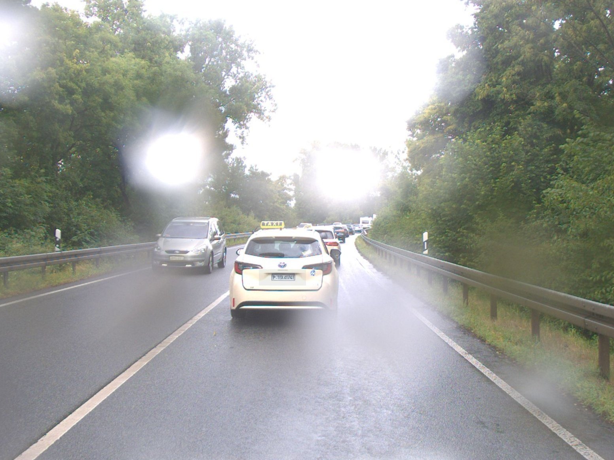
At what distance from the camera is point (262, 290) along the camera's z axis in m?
9.46

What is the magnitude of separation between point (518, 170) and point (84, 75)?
16.4 meters

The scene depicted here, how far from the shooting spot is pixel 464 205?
57.8 feet

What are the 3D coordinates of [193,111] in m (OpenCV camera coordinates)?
(-6.10, -6.09, 34.50)

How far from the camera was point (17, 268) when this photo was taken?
574 inches

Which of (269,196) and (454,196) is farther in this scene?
(269,196)

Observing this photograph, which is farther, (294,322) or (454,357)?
(294,322)

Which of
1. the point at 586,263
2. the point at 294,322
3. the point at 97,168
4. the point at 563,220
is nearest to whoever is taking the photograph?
the point at 294,322

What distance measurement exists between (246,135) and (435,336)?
2384 inches

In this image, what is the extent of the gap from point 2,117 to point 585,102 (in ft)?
67.6

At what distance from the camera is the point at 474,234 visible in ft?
49.7

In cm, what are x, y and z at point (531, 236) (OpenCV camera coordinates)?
(589, 17, 1673)

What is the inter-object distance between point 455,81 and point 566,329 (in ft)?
39.4

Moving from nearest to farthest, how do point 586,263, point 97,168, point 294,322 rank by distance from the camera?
point 294,322 → point 586,263 → point 97,168

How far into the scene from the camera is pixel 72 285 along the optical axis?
15.9 m

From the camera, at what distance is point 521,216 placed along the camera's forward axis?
17.7 meters

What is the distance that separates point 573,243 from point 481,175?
7247 millimetres

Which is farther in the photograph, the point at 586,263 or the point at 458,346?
the point at 586,263

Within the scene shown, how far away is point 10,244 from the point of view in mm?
19407

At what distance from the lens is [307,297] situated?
942 centimetres

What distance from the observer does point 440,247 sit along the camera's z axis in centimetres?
1896

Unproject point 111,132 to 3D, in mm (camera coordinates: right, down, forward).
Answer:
(-8641, -4100, 28382)

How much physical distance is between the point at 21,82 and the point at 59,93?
4.53ft
